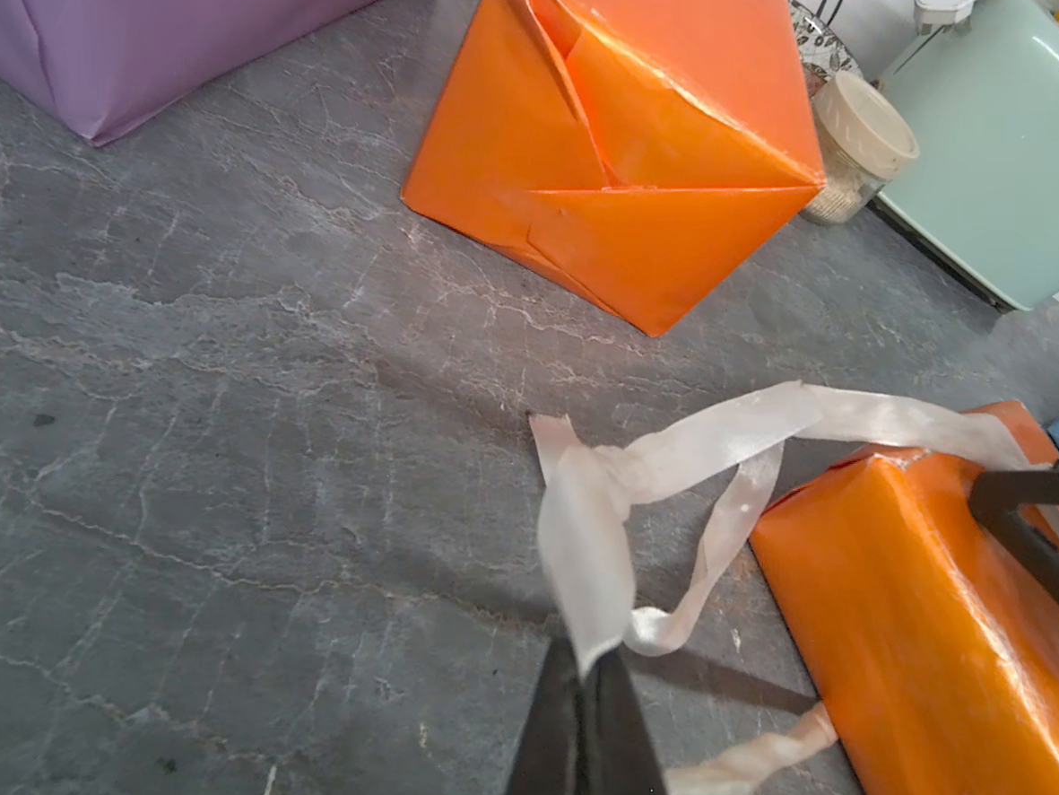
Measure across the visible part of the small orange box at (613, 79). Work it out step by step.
Physical size ≈ 13.6 cm
Opposite edges: (479, 8), (819, 188)
Size in the image = √((819 - 479)² + (188 - 8)²) = 385 px
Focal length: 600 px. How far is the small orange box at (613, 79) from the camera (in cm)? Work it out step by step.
Depth = focal length · physical size / size in the image = 600 · 13.6 / 385 = 21.2 cm
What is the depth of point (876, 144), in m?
0.395
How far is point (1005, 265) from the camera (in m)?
0.499
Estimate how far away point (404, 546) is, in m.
0.191
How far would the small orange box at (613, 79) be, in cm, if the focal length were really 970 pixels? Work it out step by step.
Depth = focal length · physical size / size in the image = 970 · 13.6 / 385 = 34.3 cm
